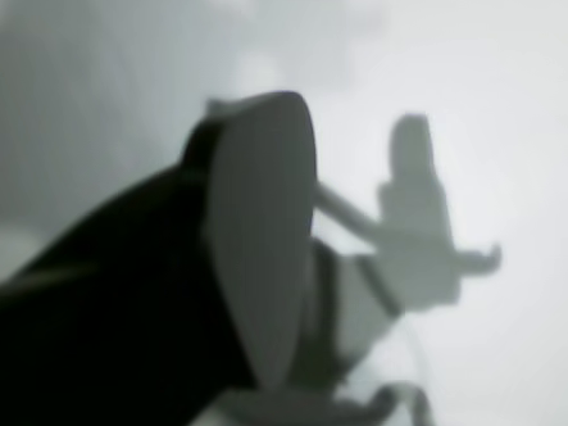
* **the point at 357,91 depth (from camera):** 15.2 inches.
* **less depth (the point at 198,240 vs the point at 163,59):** The point at 198,240.
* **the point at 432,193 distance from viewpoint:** 15.2 inches.
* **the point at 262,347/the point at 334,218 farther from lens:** The point at 334,218.
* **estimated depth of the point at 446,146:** 15.1 inches.
